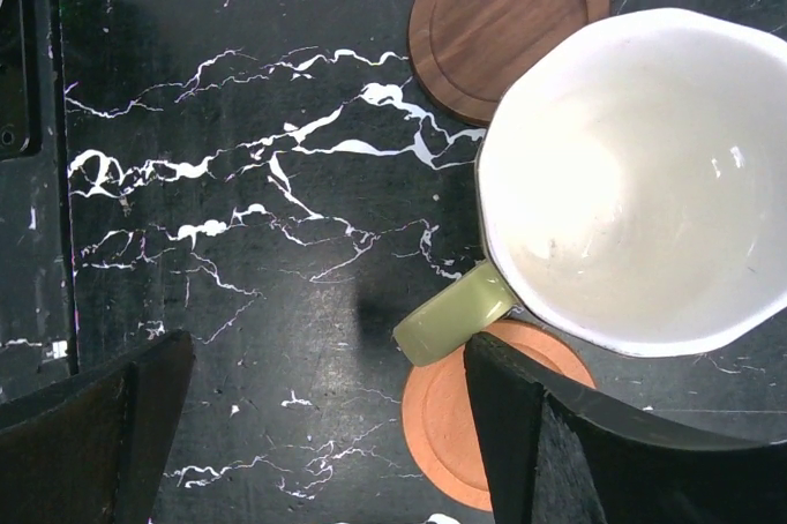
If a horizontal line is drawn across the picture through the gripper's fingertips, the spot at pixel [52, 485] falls below it.
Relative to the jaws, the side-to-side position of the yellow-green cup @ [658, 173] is 3.3 inches to the right.
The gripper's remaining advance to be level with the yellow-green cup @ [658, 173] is 0.6 inches.
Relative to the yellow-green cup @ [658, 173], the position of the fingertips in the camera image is lower.
